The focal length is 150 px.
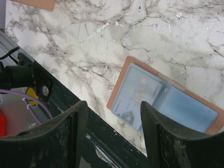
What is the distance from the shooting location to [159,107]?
21.3cm

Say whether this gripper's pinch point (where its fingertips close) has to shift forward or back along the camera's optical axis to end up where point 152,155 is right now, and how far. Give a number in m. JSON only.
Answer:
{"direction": "back", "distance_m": 0.056}

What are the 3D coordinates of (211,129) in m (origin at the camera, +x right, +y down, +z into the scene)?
(0.124, 0.057, 0.181)

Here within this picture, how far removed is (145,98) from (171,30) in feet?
0.328

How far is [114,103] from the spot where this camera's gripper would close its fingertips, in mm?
111

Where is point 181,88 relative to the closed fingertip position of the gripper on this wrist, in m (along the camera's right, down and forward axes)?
(0.092, -0.014, 0.049)

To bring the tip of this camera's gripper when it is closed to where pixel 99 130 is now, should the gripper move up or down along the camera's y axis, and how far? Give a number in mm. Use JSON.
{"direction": "down", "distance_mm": 76}

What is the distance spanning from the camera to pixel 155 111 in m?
0.109

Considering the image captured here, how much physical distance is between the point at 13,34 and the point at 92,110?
16.30 inches

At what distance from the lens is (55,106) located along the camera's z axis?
1.321 feet

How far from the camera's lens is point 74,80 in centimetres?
34.4

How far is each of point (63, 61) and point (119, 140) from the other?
0.219 m

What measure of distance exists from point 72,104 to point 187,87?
258 mm

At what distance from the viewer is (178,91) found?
195 mm

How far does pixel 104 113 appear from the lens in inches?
11.79

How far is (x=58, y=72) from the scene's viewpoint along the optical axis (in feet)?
1.247

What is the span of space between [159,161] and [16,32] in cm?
58.3

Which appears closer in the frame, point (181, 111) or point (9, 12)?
point (181, 111)

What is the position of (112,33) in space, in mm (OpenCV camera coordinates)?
(1, -87, 262)

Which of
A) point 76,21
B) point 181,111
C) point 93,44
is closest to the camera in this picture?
point 181,111

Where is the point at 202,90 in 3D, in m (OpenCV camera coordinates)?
(0.114, 0.008, 0.185)

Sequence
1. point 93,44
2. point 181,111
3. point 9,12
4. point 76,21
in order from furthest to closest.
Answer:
point 9,12
point 76,21
point 93,44
point 181,111

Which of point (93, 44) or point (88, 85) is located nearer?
point (93, 44)

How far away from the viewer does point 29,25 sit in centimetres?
44.3

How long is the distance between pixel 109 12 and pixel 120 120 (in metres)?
0.191

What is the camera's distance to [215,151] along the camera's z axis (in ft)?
0.121

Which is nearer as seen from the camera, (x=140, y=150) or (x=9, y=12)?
(x=140, y=150)
